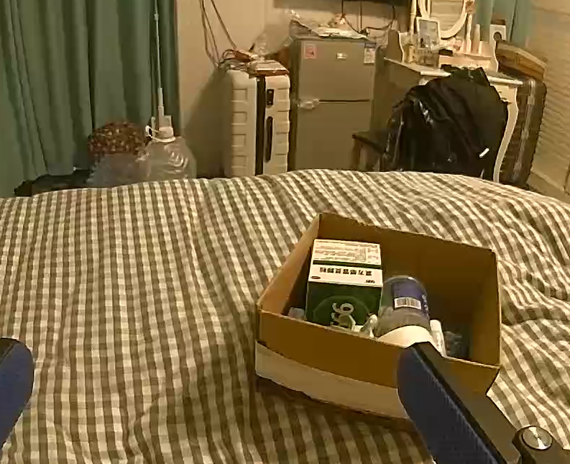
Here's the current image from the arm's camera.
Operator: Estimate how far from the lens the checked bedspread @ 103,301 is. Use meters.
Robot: About 0.537 m.
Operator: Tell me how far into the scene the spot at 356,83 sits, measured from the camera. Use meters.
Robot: About 2.090 m.
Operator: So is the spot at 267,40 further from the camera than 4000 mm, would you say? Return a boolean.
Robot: False
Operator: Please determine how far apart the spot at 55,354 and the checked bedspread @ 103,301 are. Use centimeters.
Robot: About 10.0 cm.
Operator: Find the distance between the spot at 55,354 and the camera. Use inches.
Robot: About 18.2 in.
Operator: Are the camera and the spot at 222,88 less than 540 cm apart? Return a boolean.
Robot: True
